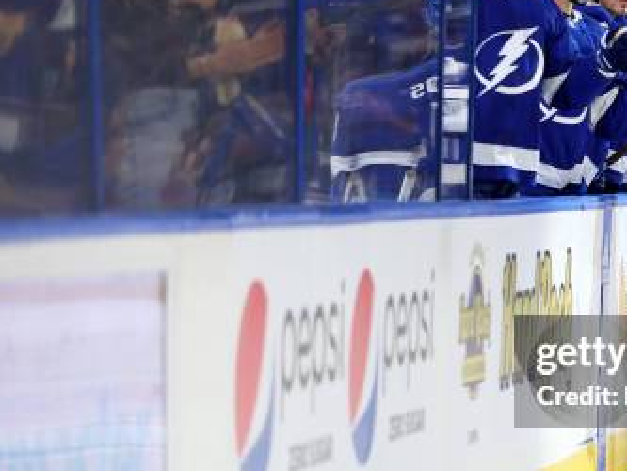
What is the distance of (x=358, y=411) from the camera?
10.3 m

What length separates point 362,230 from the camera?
10.3m

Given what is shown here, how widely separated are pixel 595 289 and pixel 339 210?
434cm

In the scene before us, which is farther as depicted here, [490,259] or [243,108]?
[490,259]

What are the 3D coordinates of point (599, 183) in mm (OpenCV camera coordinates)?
(1009, -183, 16289)

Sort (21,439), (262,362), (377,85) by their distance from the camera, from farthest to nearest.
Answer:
(377,85) > (262,362) > (21,439)

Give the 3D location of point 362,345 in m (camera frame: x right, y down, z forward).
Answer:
(0.11, 0.25, 10.29)

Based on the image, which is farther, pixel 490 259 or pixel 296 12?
pixel 490 259

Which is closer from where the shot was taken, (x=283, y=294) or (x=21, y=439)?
(x=21, y=439)

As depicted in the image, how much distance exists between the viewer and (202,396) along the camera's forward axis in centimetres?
860

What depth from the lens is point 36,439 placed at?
7.45 metres

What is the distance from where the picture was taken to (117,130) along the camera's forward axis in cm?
841

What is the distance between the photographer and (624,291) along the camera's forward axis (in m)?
15.0

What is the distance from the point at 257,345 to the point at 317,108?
120 centimetres

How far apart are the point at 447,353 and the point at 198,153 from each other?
2.65 metres

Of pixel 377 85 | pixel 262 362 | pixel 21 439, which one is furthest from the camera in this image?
pixel 377 85

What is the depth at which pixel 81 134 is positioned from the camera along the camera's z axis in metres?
8.24

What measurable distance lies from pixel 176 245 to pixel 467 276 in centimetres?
345

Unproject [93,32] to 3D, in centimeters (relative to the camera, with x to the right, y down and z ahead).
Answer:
(-39, -36, 826)

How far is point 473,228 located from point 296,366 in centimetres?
249

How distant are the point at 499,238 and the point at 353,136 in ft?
5.72

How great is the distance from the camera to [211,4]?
9.05 metres

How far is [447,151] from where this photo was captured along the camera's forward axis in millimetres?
12131
